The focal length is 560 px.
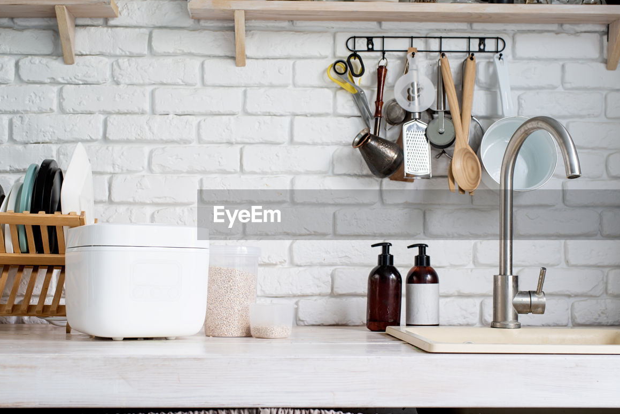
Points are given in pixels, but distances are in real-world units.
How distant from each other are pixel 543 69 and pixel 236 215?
93 cm

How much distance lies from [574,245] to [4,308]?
1416 mm

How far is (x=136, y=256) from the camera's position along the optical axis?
3.41ft

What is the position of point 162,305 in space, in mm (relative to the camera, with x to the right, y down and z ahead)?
(-276, 185, 1053)

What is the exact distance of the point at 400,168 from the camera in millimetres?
1480

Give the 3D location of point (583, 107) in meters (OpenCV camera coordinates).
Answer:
(0.75, -0.27, 1.56)

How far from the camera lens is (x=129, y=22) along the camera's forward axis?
4.94 feet

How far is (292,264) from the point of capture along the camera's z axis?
1.49 metres

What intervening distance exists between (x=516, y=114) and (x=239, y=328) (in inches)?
37.2

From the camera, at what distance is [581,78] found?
156cm

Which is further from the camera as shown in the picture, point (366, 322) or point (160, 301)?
point (366, 322)

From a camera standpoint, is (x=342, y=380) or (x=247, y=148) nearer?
(x=342, y=380)

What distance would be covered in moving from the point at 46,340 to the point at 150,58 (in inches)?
31.3

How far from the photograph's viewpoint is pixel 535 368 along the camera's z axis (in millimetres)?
897

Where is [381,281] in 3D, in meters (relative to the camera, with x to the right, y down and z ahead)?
(0.17, 0.17, 1.31)

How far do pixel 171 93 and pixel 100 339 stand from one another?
700mm

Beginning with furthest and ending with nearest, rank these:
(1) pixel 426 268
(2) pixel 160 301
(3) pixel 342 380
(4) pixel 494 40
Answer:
(4) pixel 494 40
(1) pixel 426 268
(2) pixel 160 301
(3) pixel 342 380

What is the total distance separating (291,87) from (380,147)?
0.30m

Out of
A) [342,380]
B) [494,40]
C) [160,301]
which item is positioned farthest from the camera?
[494,40]

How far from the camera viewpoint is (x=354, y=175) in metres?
1.51

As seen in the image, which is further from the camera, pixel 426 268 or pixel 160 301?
pixel 426 268

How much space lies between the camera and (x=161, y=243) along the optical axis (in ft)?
3.46

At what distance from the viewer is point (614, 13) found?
1.47 metres
